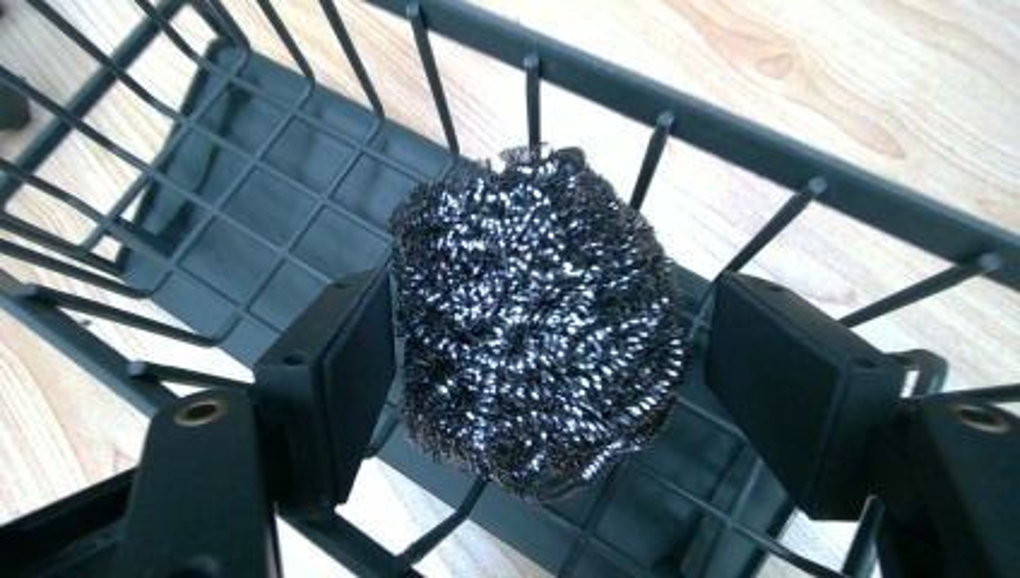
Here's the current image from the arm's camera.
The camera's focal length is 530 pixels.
Width across the steel scouring ball at (537,321), please. In mm, please.
44
the depth at the steel scouring ball at (537,321) (mm)?
80
